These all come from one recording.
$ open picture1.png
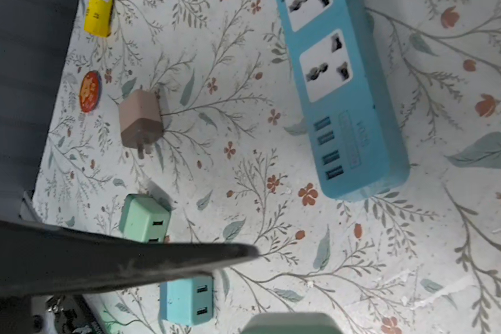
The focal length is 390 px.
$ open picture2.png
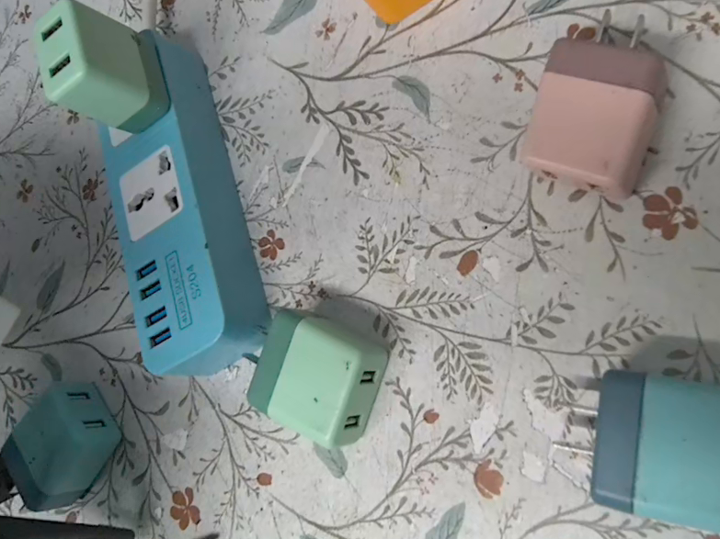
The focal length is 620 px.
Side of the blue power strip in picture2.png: left.
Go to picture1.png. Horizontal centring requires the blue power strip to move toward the left.
